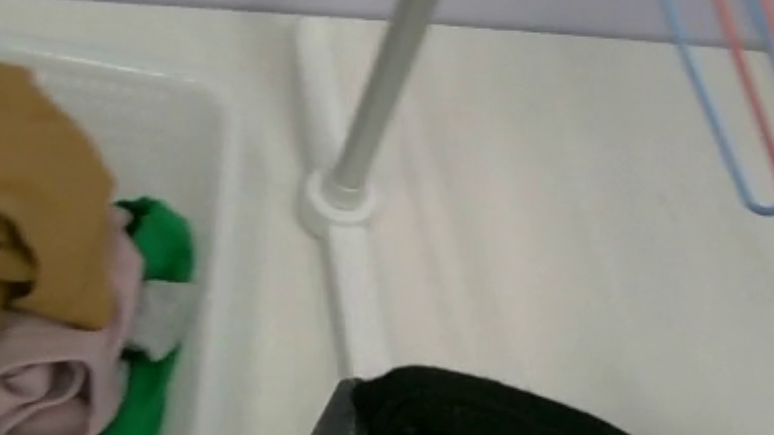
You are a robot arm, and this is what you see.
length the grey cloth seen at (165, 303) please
That's around 4.5 centimetres.

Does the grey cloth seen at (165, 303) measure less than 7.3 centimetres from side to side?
yes

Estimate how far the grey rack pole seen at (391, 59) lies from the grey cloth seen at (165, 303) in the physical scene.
Around 19.5 centimetres.

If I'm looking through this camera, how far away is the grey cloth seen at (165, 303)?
I'd estimate 44.2 centimetres.

